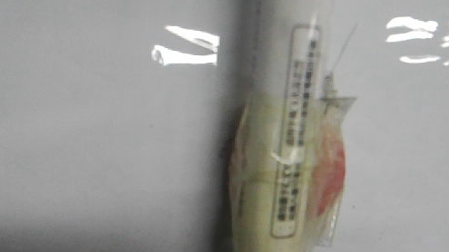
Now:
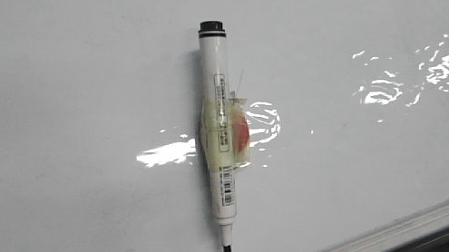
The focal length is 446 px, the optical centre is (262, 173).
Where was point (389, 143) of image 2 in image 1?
out of view
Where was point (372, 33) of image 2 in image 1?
out of view
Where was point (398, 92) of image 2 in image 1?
out of view
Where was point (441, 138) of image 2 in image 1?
out of view
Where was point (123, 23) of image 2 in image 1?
out of view
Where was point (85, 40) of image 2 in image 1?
out of view
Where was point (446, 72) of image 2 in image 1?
out of view
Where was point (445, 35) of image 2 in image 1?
out of view
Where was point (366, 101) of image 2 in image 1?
out of view
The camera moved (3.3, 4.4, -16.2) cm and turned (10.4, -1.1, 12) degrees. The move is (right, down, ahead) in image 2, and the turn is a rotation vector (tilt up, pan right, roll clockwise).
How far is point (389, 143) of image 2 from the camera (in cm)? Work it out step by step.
Same point in image 1: out of view, so can't triangulate
Depth ≈ 31.7 cm
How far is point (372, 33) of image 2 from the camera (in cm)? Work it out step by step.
Same point in image 1: out of view, so can't triangulate
Depth ≈ 30.1 cm
